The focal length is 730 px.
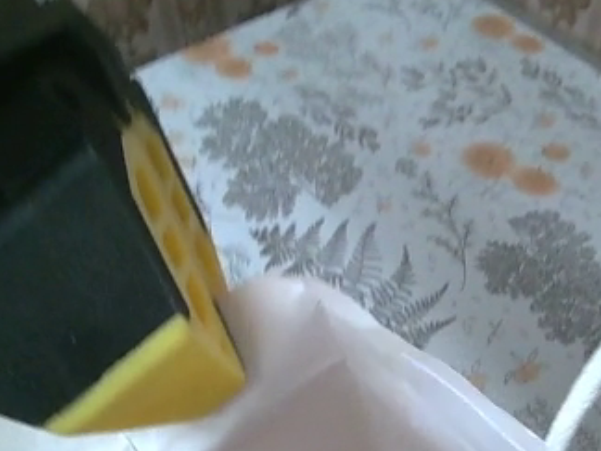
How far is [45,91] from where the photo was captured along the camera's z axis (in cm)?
12.0

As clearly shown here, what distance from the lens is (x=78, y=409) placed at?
5.37 inches

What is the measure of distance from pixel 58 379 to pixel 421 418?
83mm

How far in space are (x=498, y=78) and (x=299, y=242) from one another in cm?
24.5

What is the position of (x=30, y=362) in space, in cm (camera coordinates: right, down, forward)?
(-4.7, 2.4, 13.1)

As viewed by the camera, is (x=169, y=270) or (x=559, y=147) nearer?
(x=169, y=270)

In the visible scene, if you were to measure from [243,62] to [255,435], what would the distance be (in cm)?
52.2

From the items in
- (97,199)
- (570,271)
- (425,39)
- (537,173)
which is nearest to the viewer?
(97,199)

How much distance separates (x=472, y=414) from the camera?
0.492 feet

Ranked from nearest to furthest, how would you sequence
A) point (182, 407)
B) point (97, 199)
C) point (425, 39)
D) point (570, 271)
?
point (97, 199), point (182, 407), point (570, 271), point (425, 39)

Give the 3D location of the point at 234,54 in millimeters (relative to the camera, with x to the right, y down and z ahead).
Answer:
(-58, -153, 668)

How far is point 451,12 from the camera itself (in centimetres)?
69.2

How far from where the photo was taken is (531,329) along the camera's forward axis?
0.453m

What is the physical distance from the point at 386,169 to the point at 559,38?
0.796 feet

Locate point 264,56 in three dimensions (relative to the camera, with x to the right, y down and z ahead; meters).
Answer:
(-0.031, -0.151, 0.665)

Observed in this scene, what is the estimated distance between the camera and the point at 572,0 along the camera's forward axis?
2.181 feet

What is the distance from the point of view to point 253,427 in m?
0.176

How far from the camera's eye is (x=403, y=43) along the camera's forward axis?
2.181 feet

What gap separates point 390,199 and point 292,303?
0.384 m

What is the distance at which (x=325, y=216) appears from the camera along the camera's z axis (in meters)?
0.531

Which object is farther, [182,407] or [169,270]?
[182,407]

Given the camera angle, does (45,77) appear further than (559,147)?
No

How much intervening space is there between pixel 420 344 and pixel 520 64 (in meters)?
0.307
